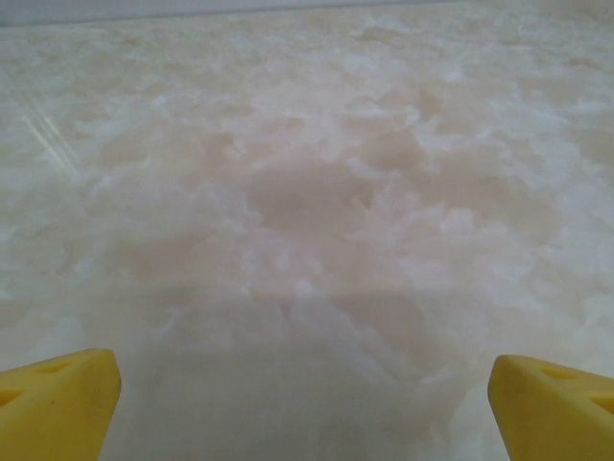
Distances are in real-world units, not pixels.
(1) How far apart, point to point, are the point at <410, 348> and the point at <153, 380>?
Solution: 11.0 cm
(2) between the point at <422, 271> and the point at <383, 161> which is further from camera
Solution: The point at <383, 161>
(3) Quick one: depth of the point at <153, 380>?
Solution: 15.8 cm
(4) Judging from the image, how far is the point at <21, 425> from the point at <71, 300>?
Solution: 13.3 cm
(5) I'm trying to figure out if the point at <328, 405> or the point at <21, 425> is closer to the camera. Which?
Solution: The point at <21, 425>
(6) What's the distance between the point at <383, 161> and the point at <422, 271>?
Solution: 7.8 cm
